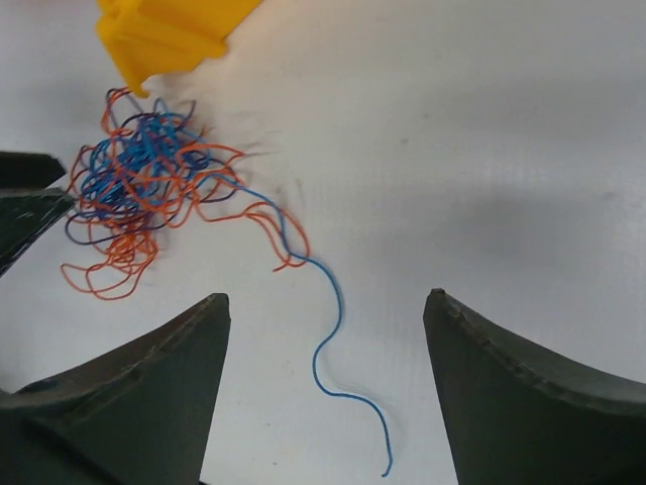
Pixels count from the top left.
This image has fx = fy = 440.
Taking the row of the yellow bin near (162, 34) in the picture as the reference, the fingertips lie below it.
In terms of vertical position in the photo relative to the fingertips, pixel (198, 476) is further down.
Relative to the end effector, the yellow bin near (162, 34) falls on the left.
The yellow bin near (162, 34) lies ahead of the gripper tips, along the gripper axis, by 15.3 cm.
